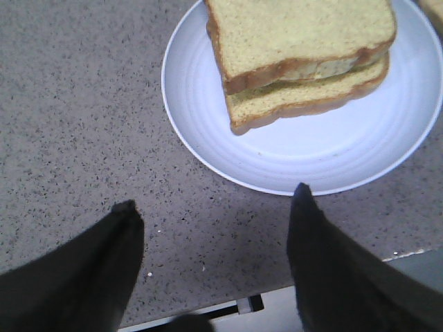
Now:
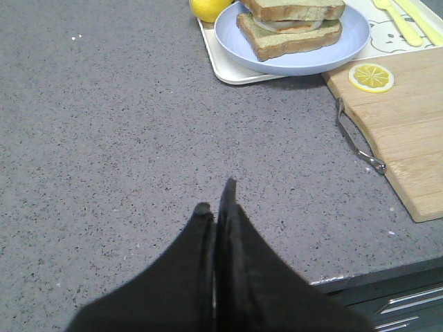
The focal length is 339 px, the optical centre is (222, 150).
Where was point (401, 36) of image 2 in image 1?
out of view
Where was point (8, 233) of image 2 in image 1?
[18, 213]
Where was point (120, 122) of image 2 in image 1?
[122, 58]
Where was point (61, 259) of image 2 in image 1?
hidden
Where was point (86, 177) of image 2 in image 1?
[93, 137]
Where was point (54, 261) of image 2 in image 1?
hidden
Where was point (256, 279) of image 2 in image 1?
on the gripper
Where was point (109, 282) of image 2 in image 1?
hidden
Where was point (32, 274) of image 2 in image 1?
hidden
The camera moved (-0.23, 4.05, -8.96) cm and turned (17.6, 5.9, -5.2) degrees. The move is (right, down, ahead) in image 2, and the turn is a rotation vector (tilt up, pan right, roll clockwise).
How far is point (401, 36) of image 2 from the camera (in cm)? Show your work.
In image 1: out of view, so can't triangulate
Depth ≈ 53.4 cm
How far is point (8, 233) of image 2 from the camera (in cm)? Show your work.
In image 1: (18, 213)
Lens distortion: small
Without the rotation = (18, 213) rotated by (-17.6, -5.9, 5.2) degrees = (-71, 316)
Parallax in y = 316 − 233 = 83 px
Pixels from centre = 316 − 150 = 166 px
Depth = (focal length × move down − pixels from centre × move ahead) ÷ parallax = (339 × 4.05 − 166 × (-8.96)) ÷ 83 = (1372.95 − (-1487.36)) ÷ 83 = 2860.31 ÷ 83 = 34.5 cm
